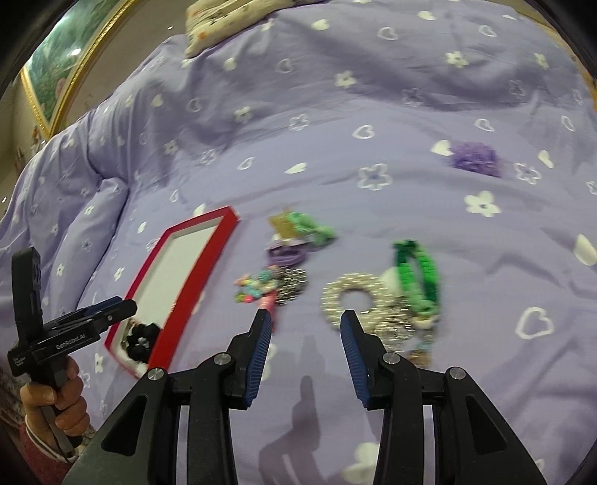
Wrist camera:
nearer of the spot at column 359, row 379 and the spot at column 205, row 356: the spot at column 359, row 379
camera range gap the spot at column 225, row 203 over the spot at column 343, row 154: 7 centimeters
the spot at column 449, row 232 range from camera: 20 centimeters
distance the spot at column 359, row 379 to the spot at column 343, row 154: 35 centimeters
